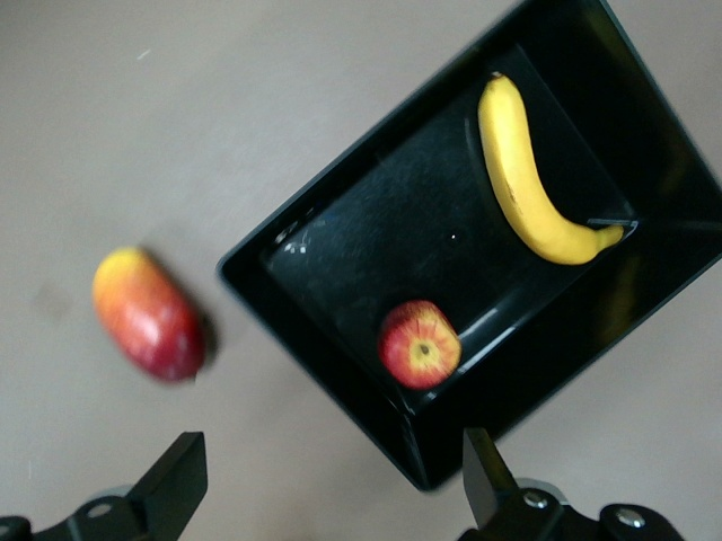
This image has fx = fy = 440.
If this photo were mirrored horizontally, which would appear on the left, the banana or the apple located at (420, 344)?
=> the banana
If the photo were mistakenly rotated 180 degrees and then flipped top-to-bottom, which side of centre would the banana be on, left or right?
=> left
